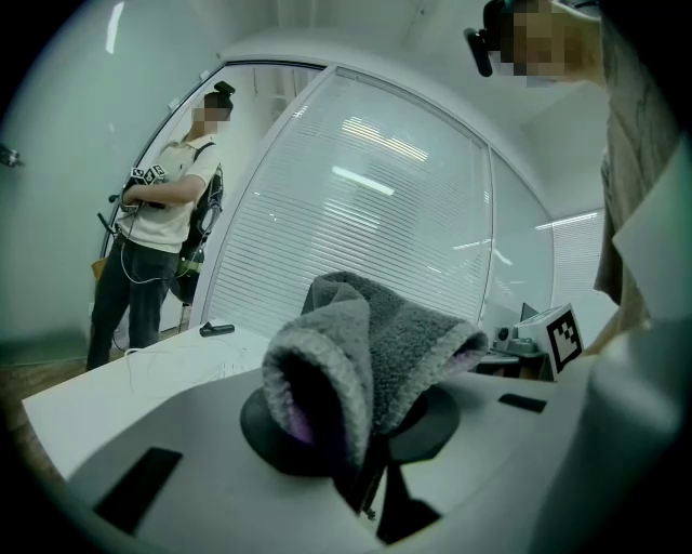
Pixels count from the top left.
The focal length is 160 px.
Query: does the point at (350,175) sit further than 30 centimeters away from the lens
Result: Yes.
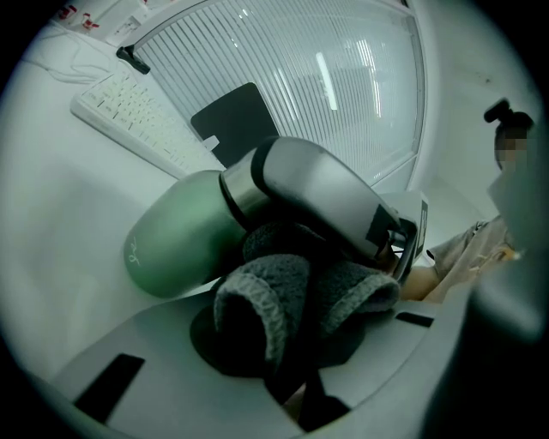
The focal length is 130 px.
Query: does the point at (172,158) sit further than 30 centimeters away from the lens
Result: No.
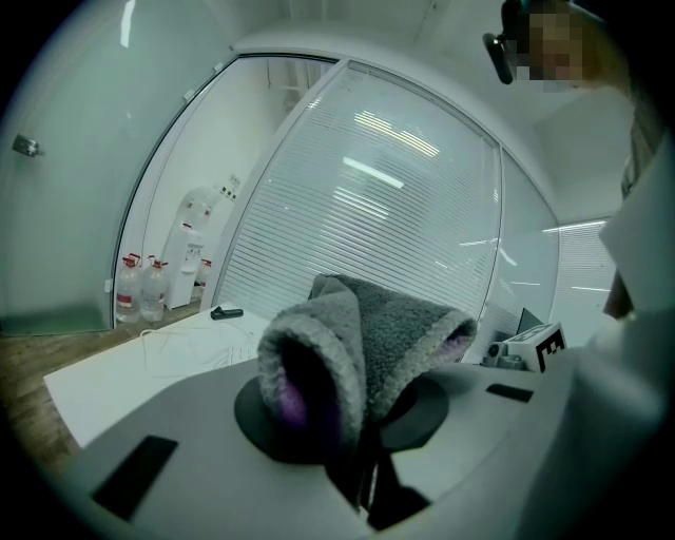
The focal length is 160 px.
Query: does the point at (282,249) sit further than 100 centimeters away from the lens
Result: No.
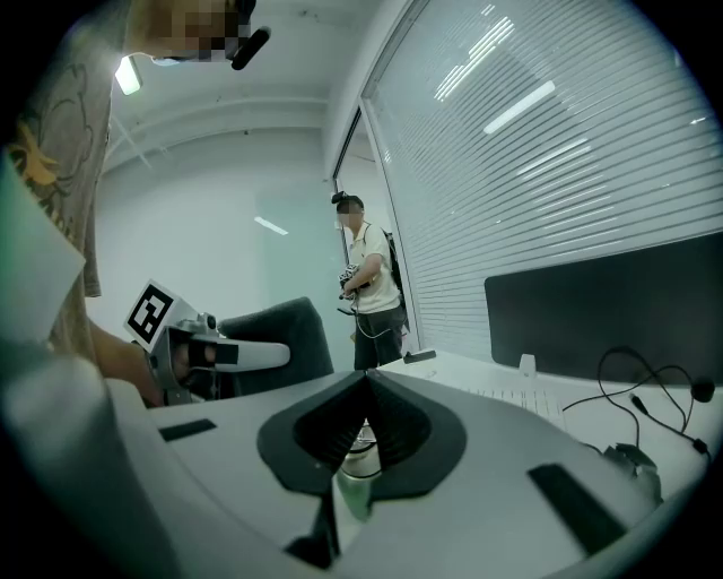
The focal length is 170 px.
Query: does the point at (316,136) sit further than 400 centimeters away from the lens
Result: No.
